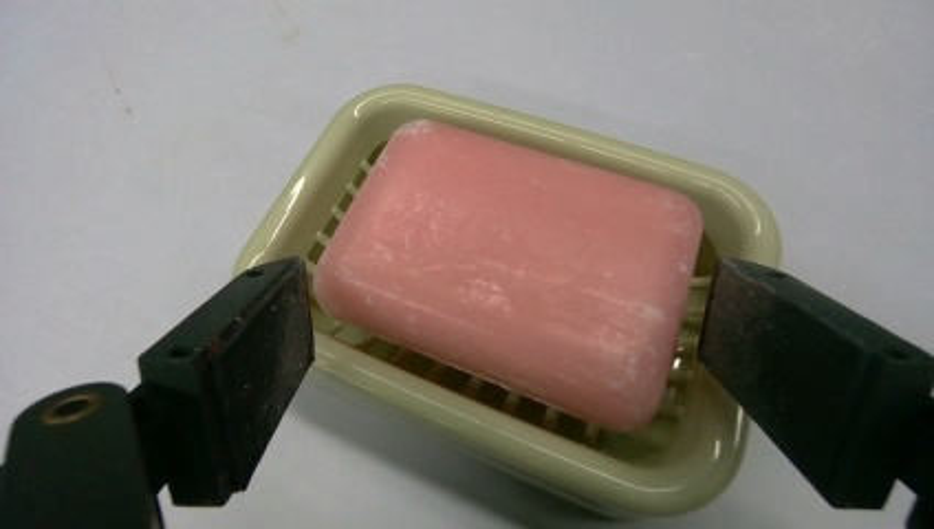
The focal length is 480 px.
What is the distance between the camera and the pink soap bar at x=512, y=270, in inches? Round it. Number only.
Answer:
4
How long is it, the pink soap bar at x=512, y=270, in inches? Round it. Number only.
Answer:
3
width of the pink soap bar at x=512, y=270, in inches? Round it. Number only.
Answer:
2
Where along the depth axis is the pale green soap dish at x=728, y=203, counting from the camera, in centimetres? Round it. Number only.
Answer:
12
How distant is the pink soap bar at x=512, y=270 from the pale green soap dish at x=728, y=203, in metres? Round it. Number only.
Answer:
0.06
